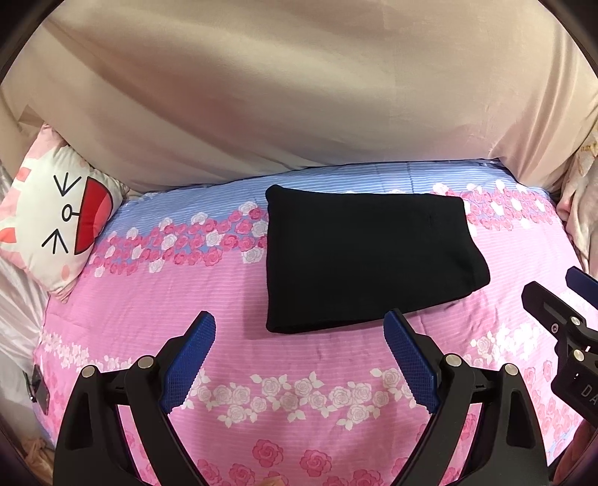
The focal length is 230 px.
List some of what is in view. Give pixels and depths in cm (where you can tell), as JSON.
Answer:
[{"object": "beige curtain", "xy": [299, 94], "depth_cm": 25.4}, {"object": "black pants", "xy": [366, 258], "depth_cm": 31.7}, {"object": "pink rose-print bed sheet", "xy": [299, 374], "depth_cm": 25.1}, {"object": "cartoon-face pillow", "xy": [56, 221]}]

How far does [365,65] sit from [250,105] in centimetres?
16.6

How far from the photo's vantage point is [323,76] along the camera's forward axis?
0.228 meters

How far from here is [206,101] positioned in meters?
0.263

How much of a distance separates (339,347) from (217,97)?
373mm

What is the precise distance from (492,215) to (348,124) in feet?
1.138

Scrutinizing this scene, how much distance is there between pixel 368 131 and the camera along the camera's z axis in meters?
0.320

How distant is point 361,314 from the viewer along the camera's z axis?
0.891ft

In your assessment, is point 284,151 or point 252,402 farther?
point 284,151

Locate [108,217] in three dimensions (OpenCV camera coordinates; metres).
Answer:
(-0.516, -0.091, 0.455)

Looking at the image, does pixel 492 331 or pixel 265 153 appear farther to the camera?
pixel 265 153

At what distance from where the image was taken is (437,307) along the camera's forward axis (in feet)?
0.899

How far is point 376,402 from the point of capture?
0.713 ft

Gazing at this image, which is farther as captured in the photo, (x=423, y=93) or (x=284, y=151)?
(x=284, y=151)

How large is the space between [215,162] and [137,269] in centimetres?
26.6

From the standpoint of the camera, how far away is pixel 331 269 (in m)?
0.315

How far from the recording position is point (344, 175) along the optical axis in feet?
1.468

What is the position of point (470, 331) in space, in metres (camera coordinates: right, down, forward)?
(0.234, 0.111, 0.242)
